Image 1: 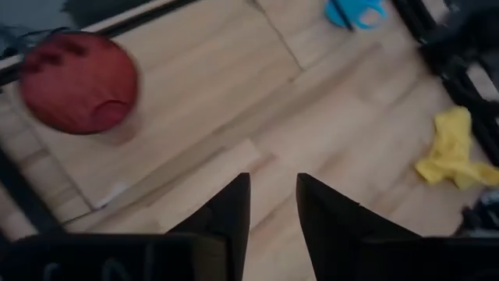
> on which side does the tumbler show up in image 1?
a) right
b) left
b)
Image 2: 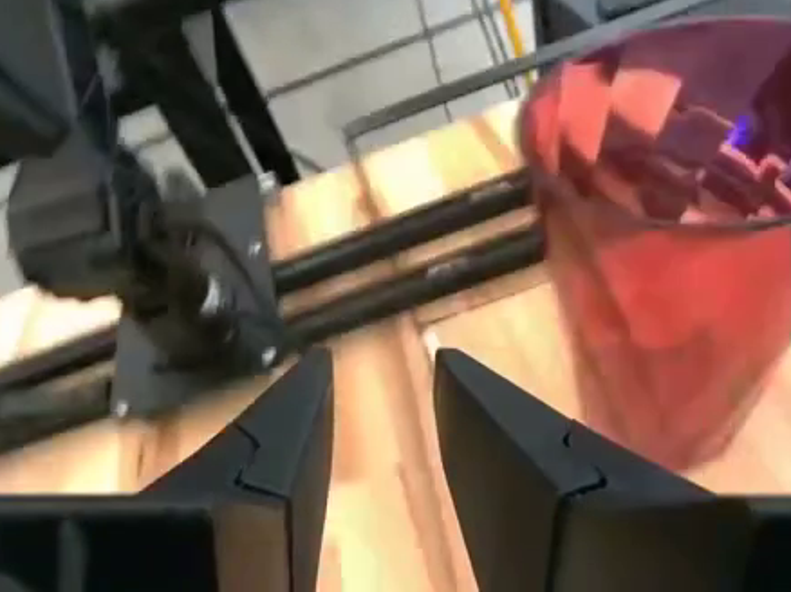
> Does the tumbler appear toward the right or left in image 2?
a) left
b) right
b)
